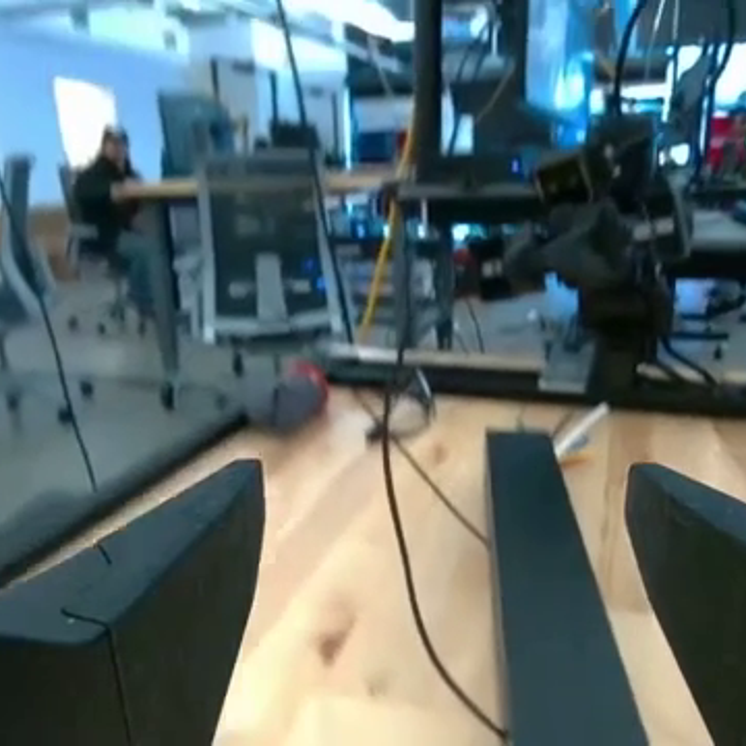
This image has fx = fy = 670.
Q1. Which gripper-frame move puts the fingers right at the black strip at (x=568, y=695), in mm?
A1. Right by 51 mm; down by 133 mm; forward by 90 mm.

